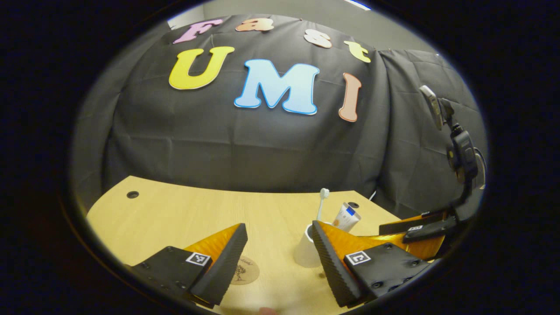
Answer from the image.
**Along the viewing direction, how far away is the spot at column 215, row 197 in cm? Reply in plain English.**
That's 49.7 centimetres.

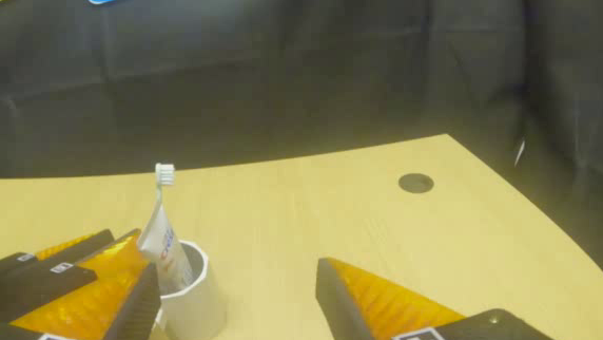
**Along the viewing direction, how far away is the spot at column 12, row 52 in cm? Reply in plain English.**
That's 49.5 centimetres.

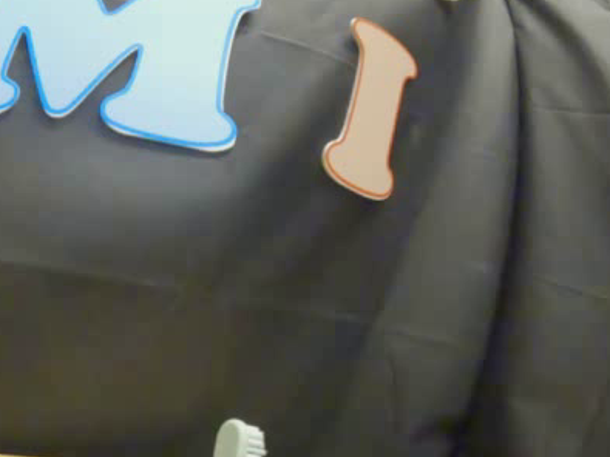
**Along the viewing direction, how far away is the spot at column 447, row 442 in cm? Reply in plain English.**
That's 89.1 centimetres.

